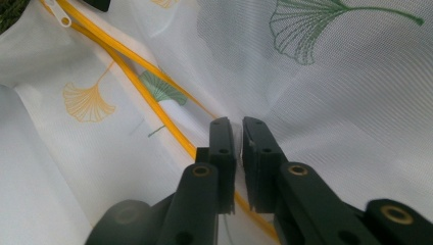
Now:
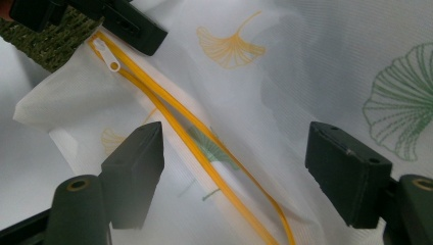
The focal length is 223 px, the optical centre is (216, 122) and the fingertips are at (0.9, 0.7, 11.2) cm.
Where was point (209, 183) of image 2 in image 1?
[156, 121]
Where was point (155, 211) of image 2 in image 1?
[108, 149]
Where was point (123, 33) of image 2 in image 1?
out of view
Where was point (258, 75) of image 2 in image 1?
[194, 8]
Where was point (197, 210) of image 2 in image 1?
[143, 145]
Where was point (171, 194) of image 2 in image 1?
[122, 134]
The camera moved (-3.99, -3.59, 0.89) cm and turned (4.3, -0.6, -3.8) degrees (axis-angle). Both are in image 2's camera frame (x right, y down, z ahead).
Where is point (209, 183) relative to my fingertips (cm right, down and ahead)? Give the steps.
In image 1: (156, 121)
Lens distortion: small
Without the rotation = (156, 121) rotated by (-4.3, 0.6, 3.8) degrees = (158, 134)
Parallax in x = 158 − 209 = -51 px
Pixels from centre = 158 − 216 = -58 px
Depth = (focal length × move right − pixels from centre × move ahead) / parallax = (223 × (-3.99) − (-58) × 0.89) / (-51) = (-889.77 − (-51.62)) / (-51) = -838.15 / (-51) = 16.4 cm
Right of the camera = (x − centre x) × depth / focal length = (209 − 216) × 16.4 / 223 = -0.5 cm
Down from the camera = (y − centre y) × depth / focal length = (183 − 122) × 16.4 / 223 = 4.5 cm
Offset = (right, down, depth) − fingertips = (-0.5, 4.5, 16.4) − (0.9, 0.7, 11.2) = (-1.4, 3.8, 5.2) cm
Would the fingertips close on that exact spot? no
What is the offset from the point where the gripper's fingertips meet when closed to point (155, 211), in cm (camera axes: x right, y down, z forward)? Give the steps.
In image 1: (108, 149)
Lens distortion: small
Without the rotation = (108, 149) rotated by (-4.3, 0.6, 3.8) degrees = (108, 159)
Parallax in y = 159 − 211 = -52 px
Pixels from centre = 159 − 122 = 37 px
Depth = (focal length × move down − pixels from centre × move ahead) / parallax = (223 × (-3.59) − 37 × 0.89) / (-52) = (-800.57 − 32.93) / (-52) = -833.5 / (-52) = 16.0 cm
Right of the camera = (x − centre x) × depth / focal length = (155 − 216) × 16.0 / 223 = -4.4 cm
Down from the camera = (y − centre y) × depth / focal length = (211 − 122) × 16.0 / 223 = 6.4 cm
Offset = (right, down, depth) − fingertips = (-4.4, 6.4, 16.0) − (0.9, 0.7, 11.2) = (-5.3, 5.7, 4.8) cm
Would the fingertips close on that exact spot? no
